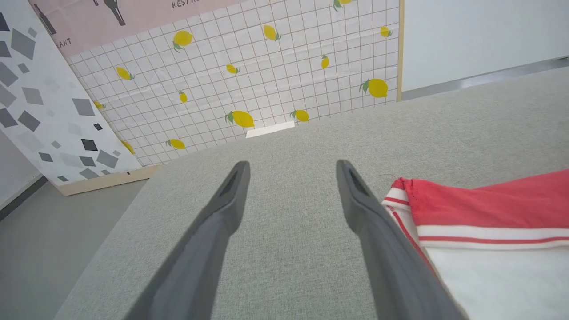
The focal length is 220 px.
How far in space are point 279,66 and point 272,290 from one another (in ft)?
2.668

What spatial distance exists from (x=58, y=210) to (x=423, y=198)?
1.760 metres

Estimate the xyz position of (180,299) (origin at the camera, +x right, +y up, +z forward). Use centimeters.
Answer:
(-2.6, -3.7, 5.2)

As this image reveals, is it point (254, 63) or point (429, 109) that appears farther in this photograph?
point (254, 63)

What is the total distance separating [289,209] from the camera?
260mm

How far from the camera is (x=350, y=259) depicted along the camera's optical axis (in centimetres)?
19.5

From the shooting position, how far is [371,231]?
73mm

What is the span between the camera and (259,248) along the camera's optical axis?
228 millimetres

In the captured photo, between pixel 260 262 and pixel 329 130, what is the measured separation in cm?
26.2

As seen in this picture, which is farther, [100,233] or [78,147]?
[78,147]

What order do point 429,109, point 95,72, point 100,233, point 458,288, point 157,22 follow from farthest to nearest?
point 100,233, point 95,72, point 157,22, point 429,109, point 458,288

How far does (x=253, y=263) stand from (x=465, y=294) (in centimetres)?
17.9

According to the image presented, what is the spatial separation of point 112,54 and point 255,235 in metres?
0.966

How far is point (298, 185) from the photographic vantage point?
28.9 centimetres

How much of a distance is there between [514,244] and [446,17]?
1157 mm

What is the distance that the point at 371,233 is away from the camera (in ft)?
0.238

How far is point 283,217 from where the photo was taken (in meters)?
0.253

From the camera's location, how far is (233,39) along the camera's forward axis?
0.800 m

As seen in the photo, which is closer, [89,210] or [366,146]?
[366,146]

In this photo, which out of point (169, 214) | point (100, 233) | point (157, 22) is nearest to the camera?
point (169, 214)

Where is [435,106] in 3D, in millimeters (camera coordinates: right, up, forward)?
(274, 82, 384)

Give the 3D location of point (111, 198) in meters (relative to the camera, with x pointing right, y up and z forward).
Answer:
(-0.925, -0.251, 1.134)

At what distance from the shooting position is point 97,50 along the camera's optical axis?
79.6cm
